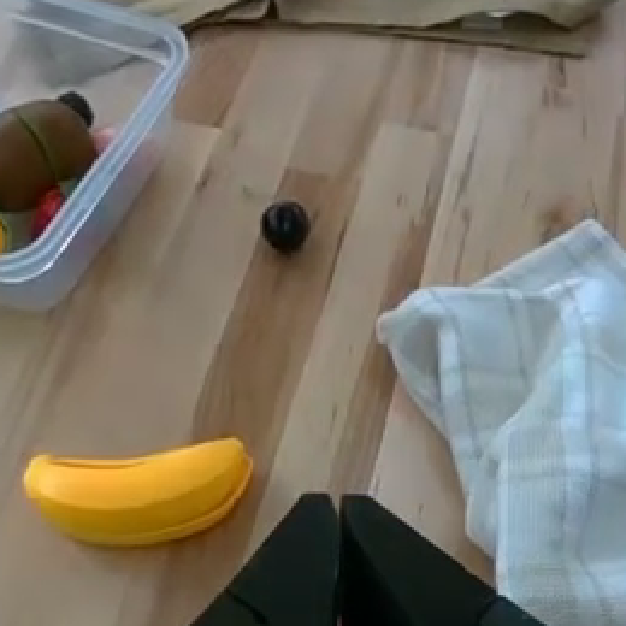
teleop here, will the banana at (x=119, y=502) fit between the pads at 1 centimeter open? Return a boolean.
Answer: false
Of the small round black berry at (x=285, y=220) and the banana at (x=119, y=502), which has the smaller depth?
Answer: the banana
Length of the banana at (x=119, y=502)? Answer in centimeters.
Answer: ~8.7 centimeters
